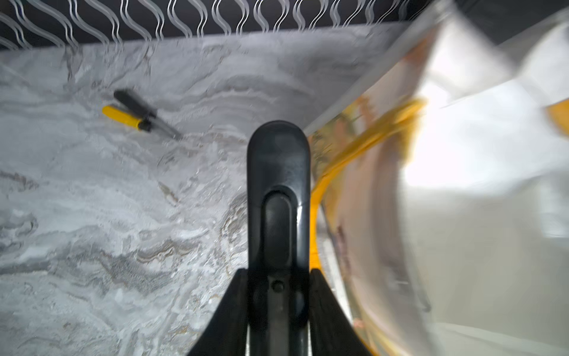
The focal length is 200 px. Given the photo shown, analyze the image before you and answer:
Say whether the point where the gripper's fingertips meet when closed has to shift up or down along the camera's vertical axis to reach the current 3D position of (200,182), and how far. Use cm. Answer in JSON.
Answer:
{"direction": "up", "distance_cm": 3.1}

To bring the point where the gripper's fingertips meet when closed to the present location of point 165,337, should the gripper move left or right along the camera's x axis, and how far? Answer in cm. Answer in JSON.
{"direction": "left", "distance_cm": 15.2}

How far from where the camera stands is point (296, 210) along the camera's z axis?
79mm

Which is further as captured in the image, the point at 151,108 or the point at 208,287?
the point at 151,108

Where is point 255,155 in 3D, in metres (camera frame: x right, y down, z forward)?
(-0.010, -0.005, 0.081)

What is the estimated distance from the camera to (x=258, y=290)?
0.077m

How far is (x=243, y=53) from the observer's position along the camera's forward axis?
39.4 cm

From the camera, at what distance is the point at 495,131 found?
0.215m

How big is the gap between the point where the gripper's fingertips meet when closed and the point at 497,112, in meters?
0.268

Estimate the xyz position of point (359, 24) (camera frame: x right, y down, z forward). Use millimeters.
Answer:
(176, -303, 445)

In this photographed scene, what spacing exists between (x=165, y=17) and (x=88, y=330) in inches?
18.91

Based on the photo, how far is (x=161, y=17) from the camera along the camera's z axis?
377mm

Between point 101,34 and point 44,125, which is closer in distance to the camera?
point 44,125

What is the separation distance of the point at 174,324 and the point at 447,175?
0.409 m

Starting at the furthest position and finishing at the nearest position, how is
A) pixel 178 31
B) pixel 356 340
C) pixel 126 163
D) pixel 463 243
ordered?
pixel 178 31
pixel 126 163
pixel 463 243
pixel 356 340

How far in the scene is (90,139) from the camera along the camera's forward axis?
324mm

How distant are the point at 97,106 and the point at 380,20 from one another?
0.592m

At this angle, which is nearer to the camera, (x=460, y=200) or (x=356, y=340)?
(x=356, y=340)

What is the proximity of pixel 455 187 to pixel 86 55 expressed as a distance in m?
0.638

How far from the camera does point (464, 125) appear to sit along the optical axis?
0.745ft

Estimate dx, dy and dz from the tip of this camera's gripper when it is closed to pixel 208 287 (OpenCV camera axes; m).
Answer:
(-0.102, 0.105, 0.185)

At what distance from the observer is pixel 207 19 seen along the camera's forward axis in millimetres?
392

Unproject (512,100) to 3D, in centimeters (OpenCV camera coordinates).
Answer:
(22.1, -6.1, 18.9)

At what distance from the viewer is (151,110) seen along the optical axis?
0.346m

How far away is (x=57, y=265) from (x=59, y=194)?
0.094 metres

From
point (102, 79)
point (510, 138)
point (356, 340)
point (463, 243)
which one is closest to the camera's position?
point (356, 340)

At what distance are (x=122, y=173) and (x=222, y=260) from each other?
7.98 inches
